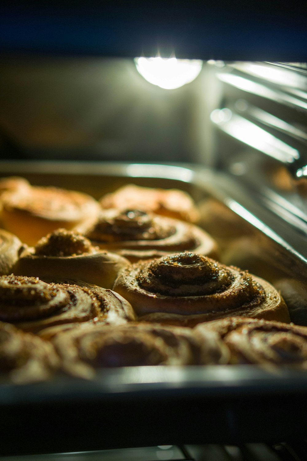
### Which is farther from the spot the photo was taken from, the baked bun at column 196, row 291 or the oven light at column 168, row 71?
oven light

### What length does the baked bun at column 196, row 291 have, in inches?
3.7

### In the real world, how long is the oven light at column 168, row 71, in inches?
2.1

